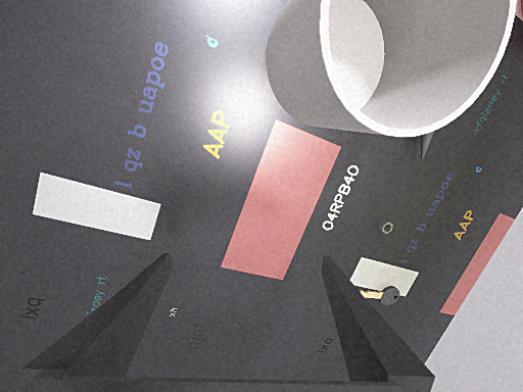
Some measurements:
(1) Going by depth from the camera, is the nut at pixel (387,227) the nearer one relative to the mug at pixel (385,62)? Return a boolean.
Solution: false
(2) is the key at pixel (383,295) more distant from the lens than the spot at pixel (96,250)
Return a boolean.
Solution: true
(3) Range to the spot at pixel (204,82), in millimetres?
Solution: approx. 159mm
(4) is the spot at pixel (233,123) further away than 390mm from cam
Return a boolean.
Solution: false
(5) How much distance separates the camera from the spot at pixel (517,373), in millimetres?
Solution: approx. 469mm
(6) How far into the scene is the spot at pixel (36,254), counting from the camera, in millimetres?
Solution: approx. 168mm
